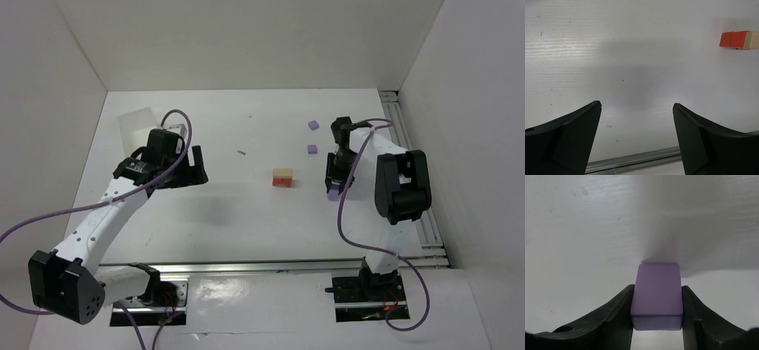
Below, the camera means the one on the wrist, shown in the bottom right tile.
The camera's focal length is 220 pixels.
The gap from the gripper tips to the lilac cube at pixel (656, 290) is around 1.4 centimetres.
